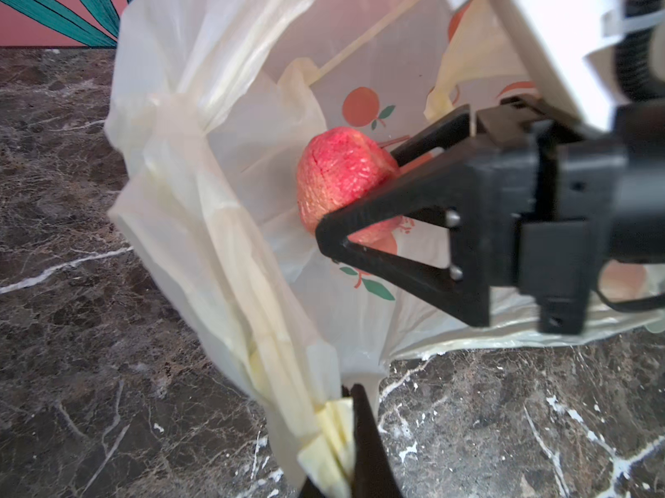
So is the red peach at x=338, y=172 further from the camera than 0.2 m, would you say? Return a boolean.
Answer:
False
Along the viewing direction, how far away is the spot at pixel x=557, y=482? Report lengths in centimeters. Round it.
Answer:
The range from the camera to the spot at pixel x=557, y=482 is 25 cm.
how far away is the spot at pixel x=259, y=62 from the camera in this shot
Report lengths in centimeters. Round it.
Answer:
The distance from the camera to the spot at pixel x=259, y=62 is 10 cm.
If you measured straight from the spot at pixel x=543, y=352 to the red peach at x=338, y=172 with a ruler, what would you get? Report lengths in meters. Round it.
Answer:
Between the spot at pixel x=543, y=352 and the red peach at x=338, y=172, the distance is 0.31 m.
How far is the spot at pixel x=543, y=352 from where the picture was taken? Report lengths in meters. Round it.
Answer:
The spot at pixel x=543, y=352 has a depth from the camera of 0.29 m.
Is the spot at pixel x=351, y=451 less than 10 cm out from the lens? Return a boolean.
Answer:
True
